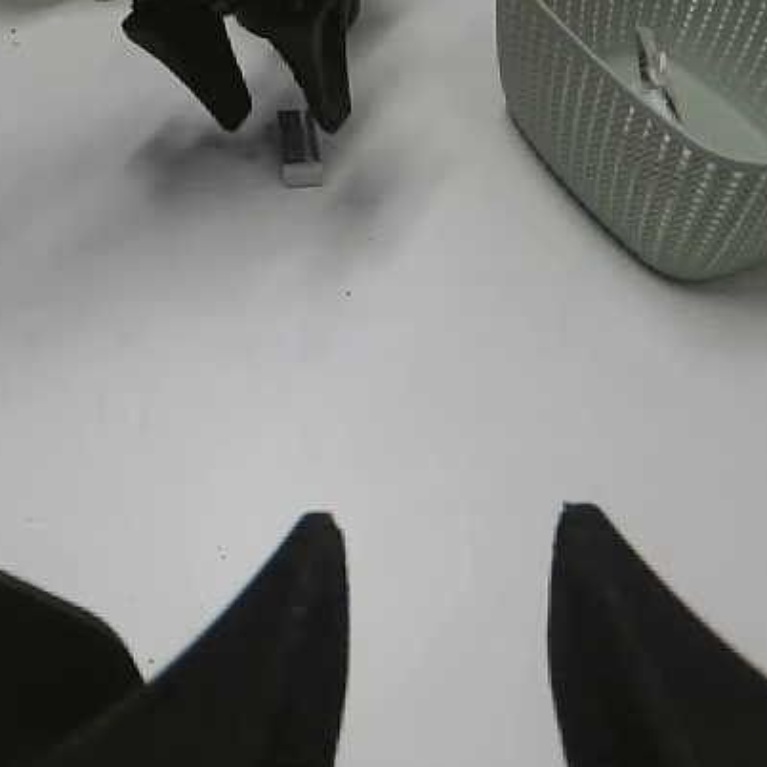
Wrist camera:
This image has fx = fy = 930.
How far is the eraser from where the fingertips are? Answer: approximately 16 in
